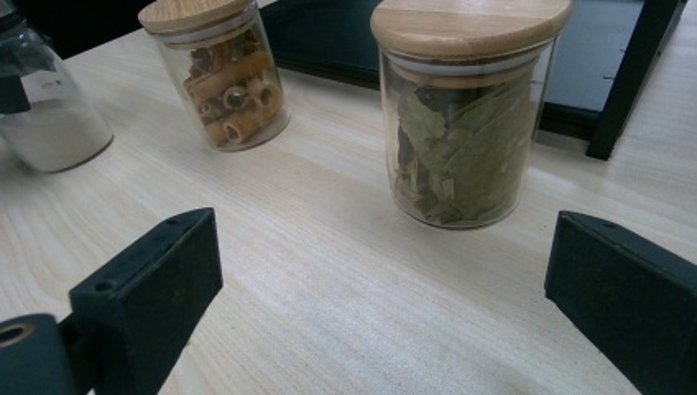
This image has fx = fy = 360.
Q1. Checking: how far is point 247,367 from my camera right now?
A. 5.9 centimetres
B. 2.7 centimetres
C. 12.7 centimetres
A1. C. 12.7 centimetres

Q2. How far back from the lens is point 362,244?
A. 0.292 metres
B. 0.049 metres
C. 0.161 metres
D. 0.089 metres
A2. C. 0.161 metres

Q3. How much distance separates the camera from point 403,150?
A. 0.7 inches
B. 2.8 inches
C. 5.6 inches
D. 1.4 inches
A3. C. 5.6 inches

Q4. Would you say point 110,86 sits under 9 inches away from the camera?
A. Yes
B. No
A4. B. No

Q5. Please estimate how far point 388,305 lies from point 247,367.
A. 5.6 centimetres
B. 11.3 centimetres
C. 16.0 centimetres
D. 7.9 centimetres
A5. A. 5.6 centimetres

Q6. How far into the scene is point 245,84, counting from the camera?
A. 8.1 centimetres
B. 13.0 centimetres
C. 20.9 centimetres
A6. C. 20.9 centimetres

